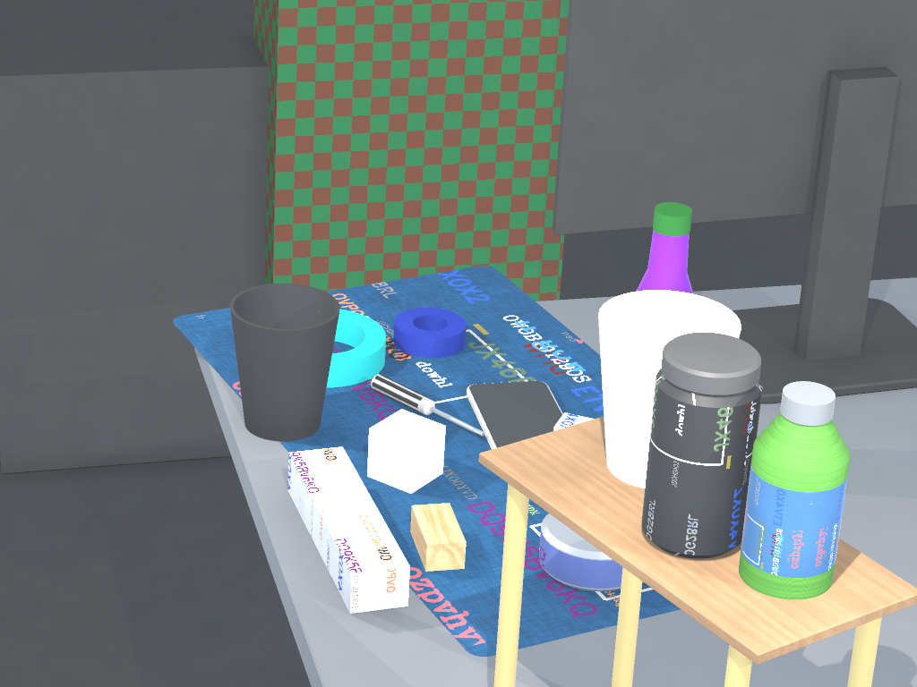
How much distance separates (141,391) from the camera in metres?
3.50

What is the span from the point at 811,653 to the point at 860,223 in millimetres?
505

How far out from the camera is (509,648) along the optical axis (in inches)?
62.92

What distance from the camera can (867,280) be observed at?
7.176 ft

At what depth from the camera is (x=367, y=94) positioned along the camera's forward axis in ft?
10.88

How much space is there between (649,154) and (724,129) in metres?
0.07

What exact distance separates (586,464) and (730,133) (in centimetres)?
63.2

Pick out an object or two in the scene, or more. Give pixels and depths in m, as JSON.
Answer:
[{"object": "block", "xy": [438, 537], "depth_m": 1.866}, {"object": "cube", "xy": [406, 451], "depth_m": 1.958}]

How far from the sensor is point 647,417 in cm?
149.7

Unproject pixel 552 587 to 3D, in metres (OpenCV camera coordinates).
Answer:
(0.072, 0.186, 1.855)

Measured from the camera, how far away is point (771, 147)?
2125mm

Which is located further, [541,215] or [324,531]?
[541,215]

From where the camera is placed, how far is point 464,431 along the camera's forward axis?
2072mm

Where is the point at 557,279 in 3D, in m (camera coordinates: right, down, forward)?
(0.143, -0.092, 3.518)

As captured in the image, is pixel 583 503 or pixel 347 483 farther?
pixel 347 483

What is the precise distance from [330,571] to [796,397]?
568mm

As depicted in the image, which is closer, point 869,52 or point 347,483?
point 347,483

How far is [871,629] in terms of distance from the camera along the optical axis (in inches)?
57.23
